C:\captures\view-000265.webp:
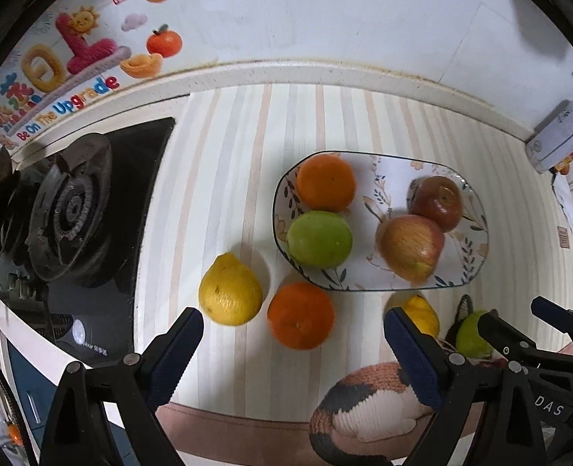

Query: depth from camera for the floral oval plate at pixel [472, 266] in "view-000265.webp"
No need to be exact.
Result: 0.22 meters
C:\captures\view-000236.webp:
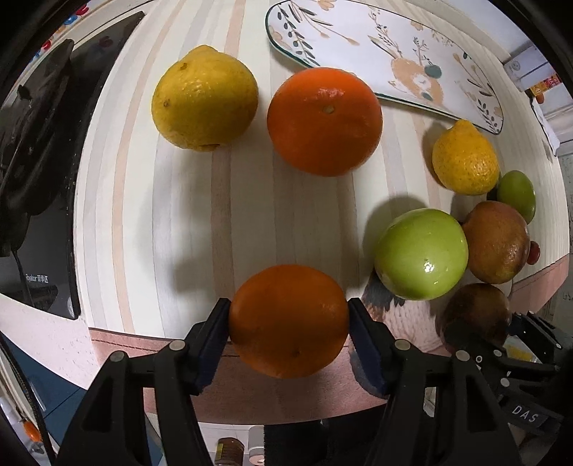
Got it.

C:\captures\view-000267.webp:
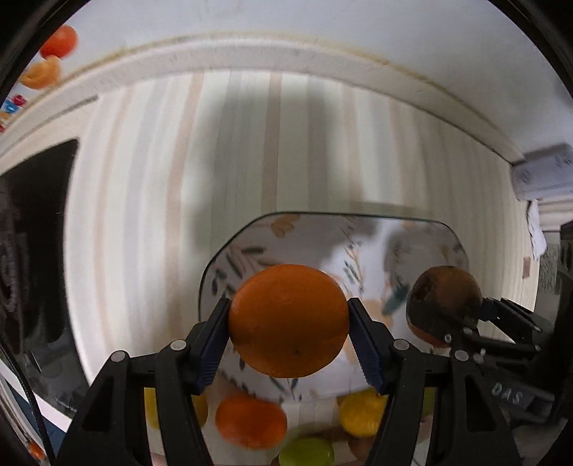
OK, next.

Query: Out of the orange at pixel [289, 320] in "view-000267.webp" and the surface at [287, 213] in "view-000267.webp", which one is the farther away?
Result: the surface at [287, 213] in "view-000267.webp"
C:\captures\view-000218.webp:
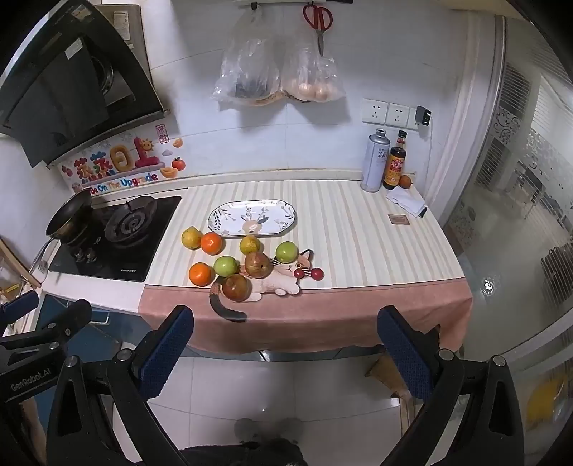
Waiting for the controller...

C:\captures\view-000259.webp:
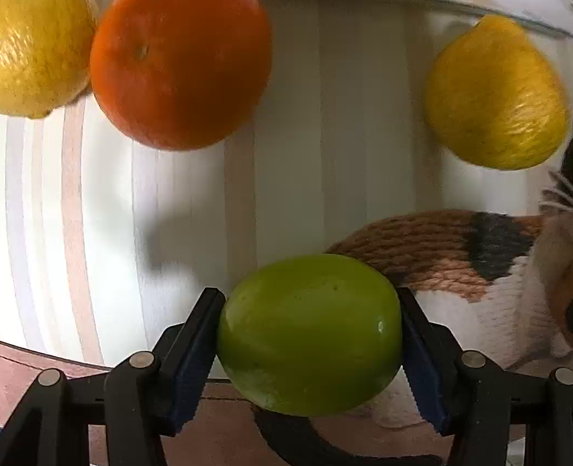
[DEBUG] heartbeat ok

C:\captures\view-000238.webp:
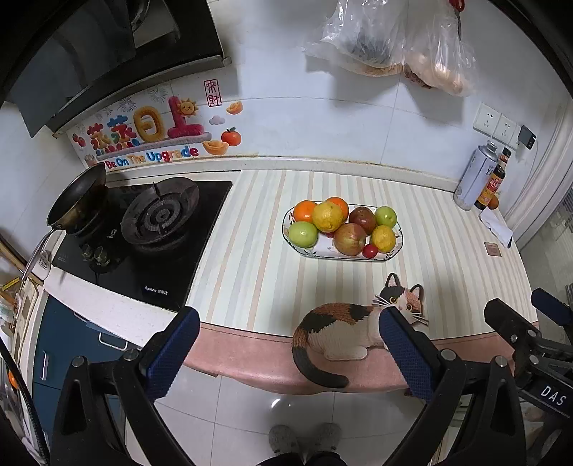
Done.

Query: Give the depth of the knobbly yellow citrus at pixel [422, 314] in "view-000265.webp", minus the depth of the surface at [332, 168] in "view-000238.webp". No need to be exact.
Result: -0.43 meters
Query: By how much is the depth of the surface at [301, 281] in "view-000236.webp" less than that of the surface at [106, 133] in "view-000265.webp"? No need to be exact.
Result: 0.23 meters
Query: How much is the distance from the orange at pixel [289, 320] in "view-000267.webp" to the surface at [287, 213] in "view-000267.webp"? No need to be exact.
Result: 0.08 meters
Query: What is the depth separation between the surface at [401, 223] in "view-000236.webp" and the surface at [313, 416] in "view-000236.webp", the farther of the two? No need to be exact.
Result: 0.03 meters
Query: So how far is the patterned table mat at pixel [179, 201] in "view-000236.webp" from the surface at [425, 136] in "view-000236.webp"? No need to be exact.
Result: 0.21 meters
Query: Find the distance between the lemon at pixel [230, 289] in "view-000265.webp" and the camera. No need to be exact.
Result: 0.19 meters
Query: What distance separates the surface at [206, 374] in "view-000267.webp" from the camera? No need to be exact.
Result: 0.07 meters
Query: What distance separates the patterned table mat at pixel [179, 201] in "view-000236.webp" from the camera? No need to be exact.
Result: 0.14 meters
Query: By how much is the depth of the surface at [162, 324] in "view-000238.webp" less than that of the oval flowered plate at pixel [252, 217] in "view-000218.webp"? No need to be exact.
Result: 0.33 meters
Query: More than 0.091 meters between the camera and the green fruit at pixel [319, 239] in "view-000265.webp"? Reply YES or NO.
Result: YES
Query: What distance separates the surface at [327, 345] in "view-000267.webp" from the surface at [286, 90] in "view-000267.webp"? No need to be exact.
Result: 0.22 meters
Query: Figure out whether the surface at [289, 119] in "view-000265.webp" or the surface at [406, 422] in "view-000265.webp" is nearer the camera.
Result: the surface at [406, 422] in "view-000265.webp"
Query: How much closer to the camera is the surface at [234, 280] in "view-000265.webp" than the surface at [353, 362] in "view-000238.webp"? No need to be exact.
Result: 0.14 meters
